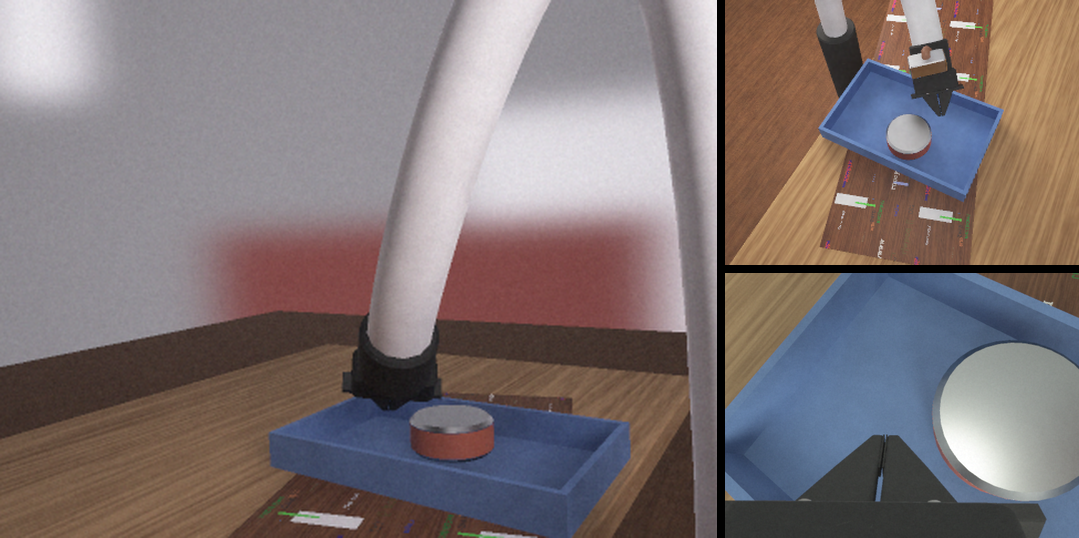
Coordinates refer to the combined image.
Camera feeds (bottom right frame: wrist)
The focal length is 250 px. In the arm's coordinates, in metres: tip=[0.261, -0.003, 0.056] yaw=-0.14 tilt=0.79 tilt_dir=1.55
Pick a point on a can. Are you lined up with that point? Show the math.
Can: pixel (1010, 420)
Where the gripper would land, going straight down: (900, 450)
Error right in the picture: about 0.060 m
Error up in the picture: about 0.011 m
Picture right, in the arm's axes = (cos(yaw), sin(yaw)) = (cos(-0.14), sin(-0.14)) = (0.990, -0.140)
Picture up, in the arm's axes = (-sin(yaw), cos(yaw)) = (0.140, 0.990)
Move = error right * picture right + error up * picture up = 0.060 * (0.990, -0.140) + 0.011 * (0.140, 0.990) = (0.061, 0.002) m
Goal = tip + move = (0.261, -0.003) + (0.061, 0.002) = (0.322, -0.001) m
Distance to move = sqrt(0.061^2 + 0.002^2) = 0.061 m
Lined up (within 0.02 m)? 0.061 >= 0.02, so no
